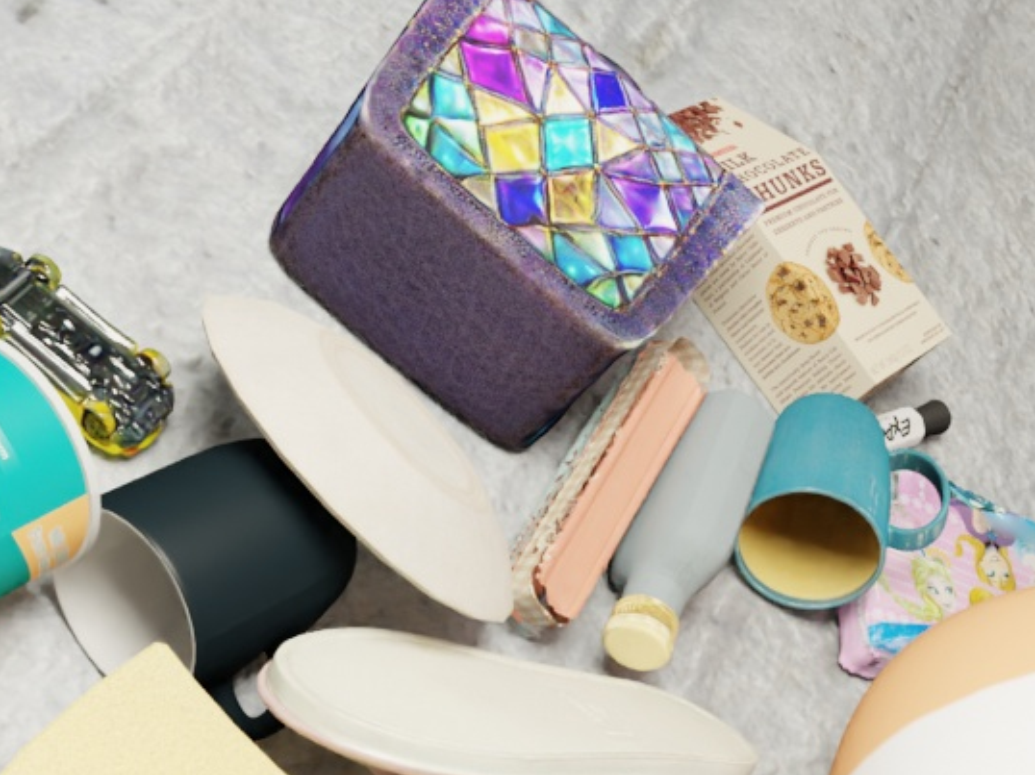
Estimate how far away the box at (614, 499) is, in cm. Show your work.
Edges: (685, 338), (520, 626)
Physical span ~ 16.6 cm
Span in the image = sqrt((685 - 520)**2 + (626 - 338)**2) = 332 px
Focal length ~ 1770 px
Depth = focal length * physical span / span in the image = 1770 * 16.6 / 332 = 88.5 cm
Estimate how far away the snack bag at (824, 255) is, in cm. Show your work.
Edges: (673, 111), (875, 389)
Physical span ~ 20.5 cm
Span in the image = sqrt((875 - 673)**2 + (389 - 111)**2) = 344 px
Depth = focal length * physical span / span in the image = 1770 * 20.5 / 344 = 105.5 cm
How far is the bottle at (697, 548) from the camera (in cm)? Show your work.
Edges: (760, 400), (612, 661)
Physical span ~ 15.2 cm
Span in the image = sqrt((760 - 612)**2 + (661 - 400)**2) = 300 px
Depth = focal length * physical span / span in the image = 1770 * 15.2 / 300 = 89.7 cm
